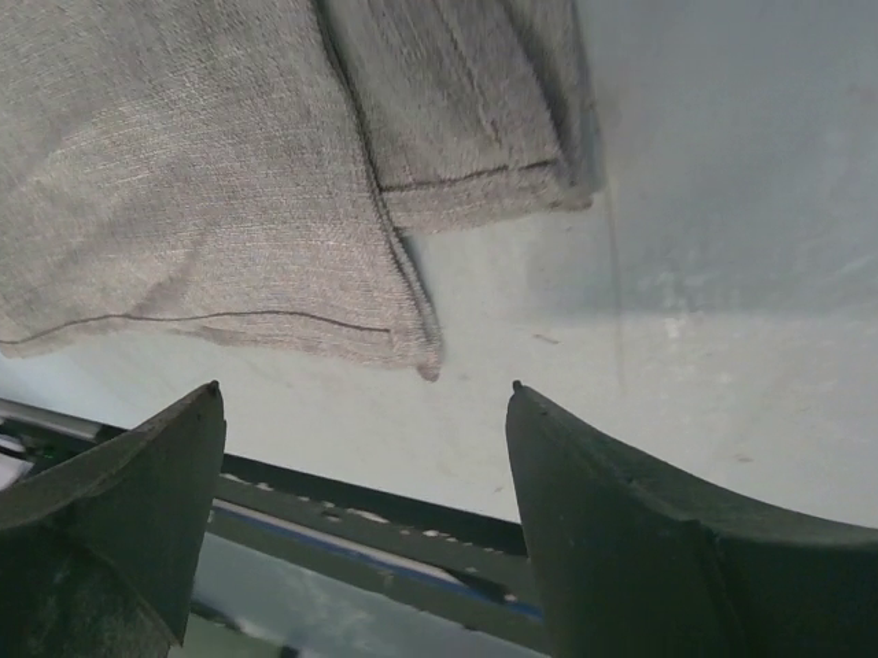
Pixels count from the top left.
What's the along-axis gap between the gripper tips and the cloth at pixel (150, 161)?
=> Something like 7.1 cm.
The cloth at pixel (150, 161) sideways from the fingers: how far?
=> About 6.5 cm to the left.
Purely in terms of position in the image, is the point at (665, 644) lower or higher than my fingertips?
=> In the image, the point at (665, 644) appears lower than the fingertips.
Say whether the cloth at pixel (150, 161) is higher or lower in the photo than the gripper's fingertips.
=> The cloth at pixel (150, 161) is higher in the photo.
